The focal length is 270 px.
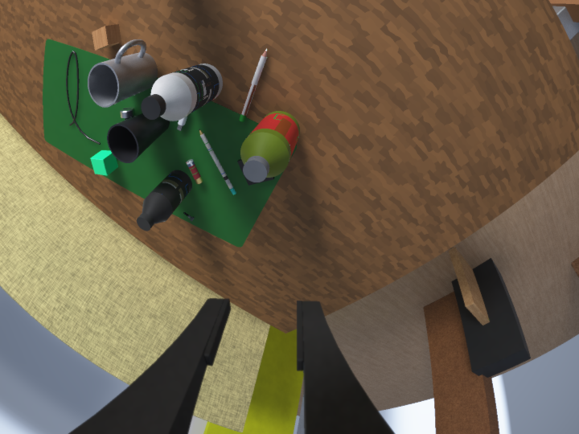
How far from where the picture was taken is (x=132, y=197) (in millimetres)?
593

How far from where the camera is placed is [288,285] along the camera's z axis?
0.682m

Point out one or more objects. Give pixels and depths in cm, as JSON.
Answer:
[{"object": "mug", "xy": [127, 74], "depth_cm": 32.7}, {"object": "plug", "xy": [182, 123], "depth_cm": 44.3}, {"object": "bottle", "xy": [269, 146], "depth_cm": 33.1}, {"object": "cup", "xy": [141, 133], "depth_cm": 37.4}, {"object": "pen", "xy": [253, 86], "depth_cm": 39.0}]

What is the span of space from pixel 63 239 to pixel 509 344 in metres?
1.993

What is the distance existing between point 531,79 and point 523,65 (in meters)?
0.029

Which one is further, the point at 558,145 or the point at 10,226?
the point at 10,226

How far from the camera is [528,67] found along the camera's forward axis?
0.902 ft

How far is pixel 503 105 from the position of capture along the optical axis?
0.328 metres

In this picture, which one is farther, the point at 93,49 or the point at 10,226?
the point at 10,226

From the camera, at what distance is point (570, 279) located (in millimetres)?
1423

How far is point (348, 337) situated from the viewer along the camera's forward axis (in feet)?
7.410

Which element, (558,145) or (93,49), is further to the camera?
(93,49)

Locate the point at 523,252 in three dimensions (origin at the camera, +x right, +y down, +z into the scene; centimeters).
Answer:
(159.0, 24.4, 137.9)

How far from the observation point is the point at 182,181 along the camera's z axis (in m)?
0.506

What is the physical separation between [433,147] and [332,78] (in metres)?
0.202

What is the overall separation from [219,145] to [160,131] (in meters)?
0.111

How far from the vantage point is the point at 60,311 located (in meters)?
0.527

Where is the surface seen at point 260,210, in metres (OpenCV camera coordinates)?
(-0.057, -0.014, 0.547)
